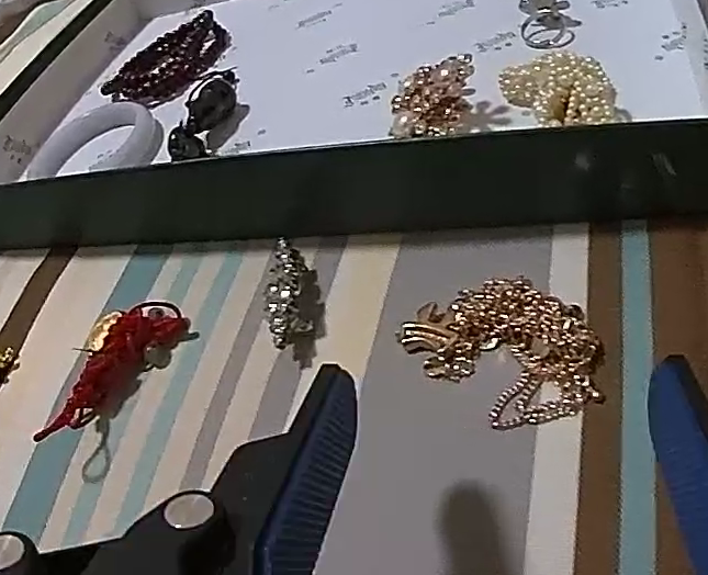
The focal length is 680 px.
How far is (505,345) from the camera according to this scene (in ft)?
0.56

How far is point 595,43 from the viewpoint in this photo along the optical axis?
24.5 cm

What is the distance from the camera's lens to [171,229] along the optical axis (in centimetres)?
23.2

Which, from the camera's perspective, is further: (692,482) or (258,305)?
(258,305)

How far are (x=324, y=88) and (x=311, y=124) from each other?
0.03 m

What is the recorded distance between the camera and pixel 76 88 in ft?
1.18

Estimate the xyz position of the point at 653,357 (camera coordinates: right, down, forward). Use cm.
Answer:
(7.2, 1.8, 15.2)

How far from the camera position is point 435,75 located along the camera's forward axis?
238 millimetres

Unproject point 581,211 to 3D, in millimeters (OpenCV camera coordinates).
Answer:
(64, -21, 182)

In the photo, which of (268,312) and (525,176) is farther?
(268,312)

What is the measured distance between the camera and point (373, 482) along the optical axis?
156mm

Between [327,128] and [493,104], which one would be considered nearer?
[493,104]

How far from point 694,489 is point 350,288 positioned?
13.3 cm

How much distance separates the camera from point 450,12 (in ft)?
0.96

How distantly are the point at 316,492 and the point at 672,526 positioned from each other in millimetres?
83

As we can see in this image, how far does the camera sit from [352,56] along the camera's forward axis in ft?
0.95

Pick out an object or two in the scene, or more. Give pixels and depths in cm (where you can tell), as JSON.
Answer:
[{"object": "gold brooch", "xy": [433, 99], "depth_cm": 23.0}, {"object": "rose-gold chain brooch", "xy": [515, 340]}, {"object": "ring", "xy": [548, 22]}]

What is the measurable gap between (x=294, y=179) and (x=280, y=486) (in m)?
0.13
